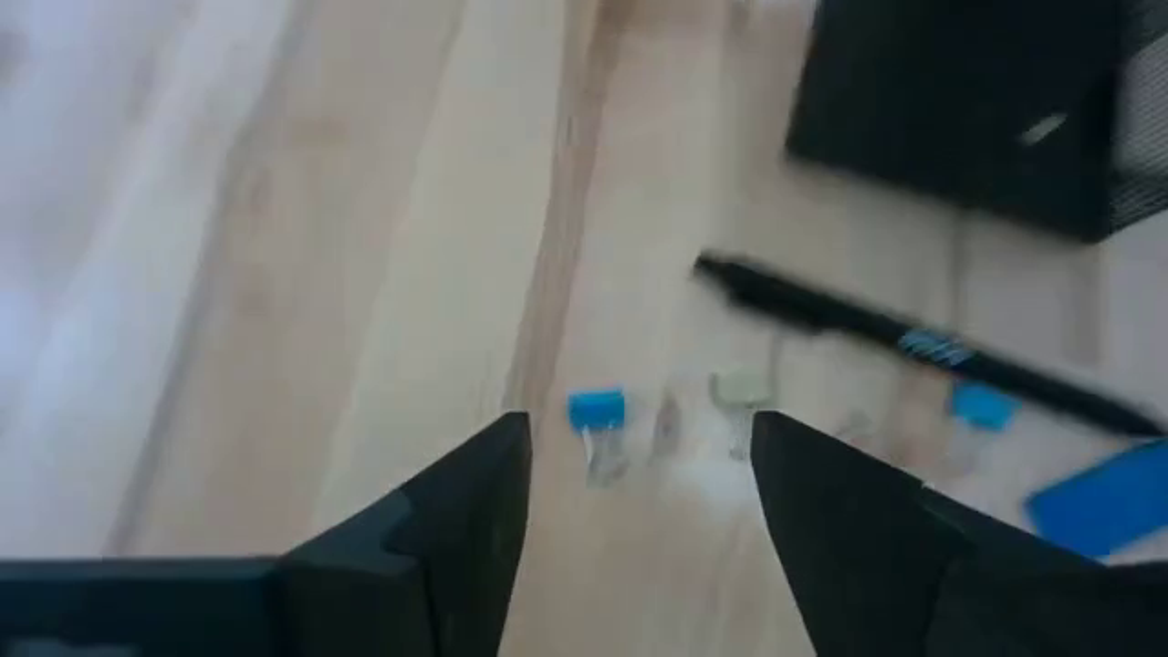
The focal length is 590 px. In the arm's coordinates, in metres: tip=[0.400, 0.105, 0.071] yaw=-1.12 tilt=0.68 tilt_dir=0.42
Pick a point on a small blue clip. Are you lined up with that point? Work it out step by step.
Small blue clip: at (594, 413)
Where the gripper would land if it went straight down: (622, 471)
Error right in the image ≈ -0.008 m
Error up in the image ≈ 0.015 m
Image right, in the arm's axes = (cos(yaw), sin(yaw)) = (cos(-1.12), sin(-1.12)) = (0.436, -0.900)
Image up, in the arm's axes = (-sin(yaw), cos(yaw)) = (0.900, 0.436)
Move = error right · image right + error up · image up = -0.008 · (0.436, -0.900) + 0.015 · (0.900, 0.436) = (0.010, 0.014) m
Target = tip + move = (0.400, 0.105) + (0.010, 0.014) = (0.410, 0.119) m
Length of the move = √(0.010² + 0.014²) = 0.017 m
Lined up (within 0.02 m)? 0.017 < 0.02, so yes
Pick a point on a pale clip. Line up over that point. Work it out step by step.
Pale clip: at (738, 389)
Where the gripper would land if it went straight down: (622, 471)
Error right in the image ≈ 0.034 m
Error up in the image ≈ 0.022 m
Image right, in the arm's axes = (cos(yaw), sin(yaw)) = (cos(-1.12), sin(-1.12)) = (0.436, -0.900)
Image up, in the arm's axes = (-sin(yaw), cos(yaw)) = (0.900, 0.436)
Move = error right · image right + error up · image up = 0.034 · (0.436, -0.900) + 0.022 · (0.900, 0.436) = (0.035, -0.021) m
Target = tip + move = (0.400, 0.105) + (0.035, -0.021) = (0.435, 0.084) m
Length of the move = √(0.035² + (-0.021)²) = 0.041 m
Already lined up (within 0.02 m)? 0.041 ≥ 0.02, so no
